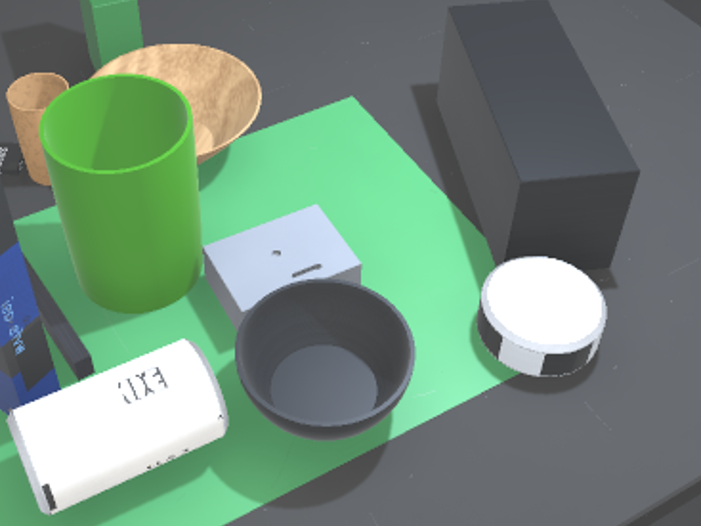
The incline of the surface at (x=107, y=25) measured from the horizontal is 90°.
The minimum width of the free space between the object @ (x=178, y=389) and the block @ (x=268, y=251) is 46 mm.
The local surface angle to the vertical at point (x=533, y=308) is 90°.
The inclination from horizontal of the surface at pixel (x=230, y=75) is 53°.
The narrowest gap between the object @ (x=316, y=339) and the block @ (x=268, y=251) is 7 mm.
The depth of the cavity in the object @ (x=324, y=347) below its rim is 45 mm.
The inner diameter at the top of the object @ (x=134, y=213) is 94 mm.
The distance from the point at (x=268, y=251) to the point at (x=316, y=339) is 72 mm.
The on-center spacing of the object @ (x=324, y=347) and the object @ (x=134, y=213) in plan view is 178 mm.
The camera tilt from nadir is 41°.
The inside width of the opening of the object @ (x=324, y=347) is 109 mm.
